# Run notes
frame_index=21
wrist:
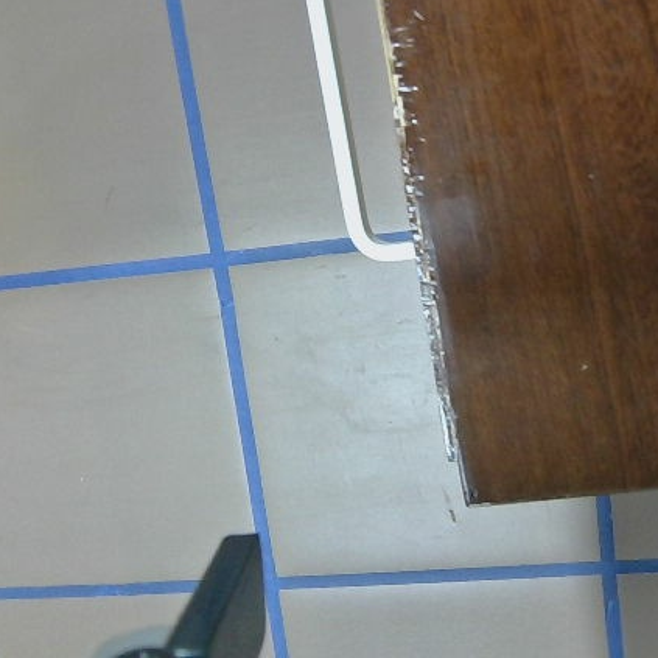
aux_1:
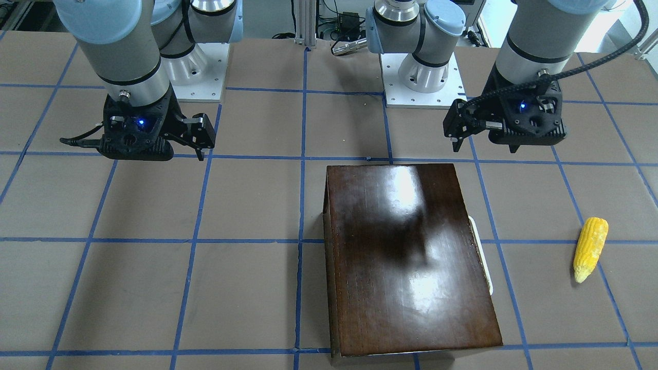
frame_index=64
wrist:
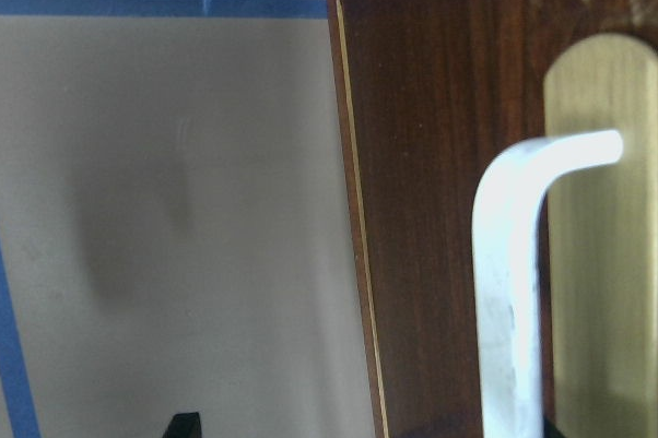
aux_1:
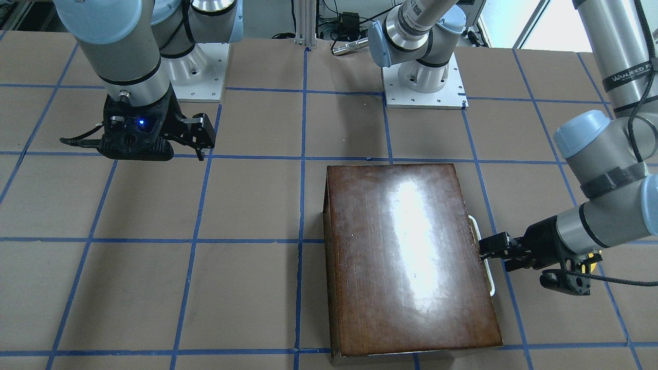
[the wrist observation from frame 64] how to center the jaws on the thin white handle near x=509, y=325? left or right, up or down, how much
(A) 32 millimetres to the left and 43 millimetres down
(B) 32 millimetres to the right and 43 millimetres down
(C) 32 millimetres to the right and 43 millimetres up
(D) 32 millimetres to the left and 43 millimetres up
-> (C) 32 millimetres to the right and 43 millimetres up
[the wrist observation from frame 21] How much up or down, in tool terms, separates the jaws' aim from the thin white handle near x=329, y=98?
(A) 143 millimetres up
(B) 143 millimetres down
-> (A) 143 millimetres up
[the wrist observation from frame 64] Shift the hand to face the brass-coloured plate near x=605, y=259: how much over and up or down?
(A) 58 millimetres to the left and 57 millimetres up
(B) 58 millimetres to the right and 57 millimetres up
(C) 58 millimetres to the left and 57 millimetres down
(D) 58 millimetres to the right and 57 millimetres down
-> (B) 58 millimetres to the right and 57 millimetres up
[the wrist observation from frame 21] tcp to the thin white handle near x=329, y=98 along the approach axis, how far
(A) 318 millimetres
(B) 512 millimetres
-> (A) 318 millimetres
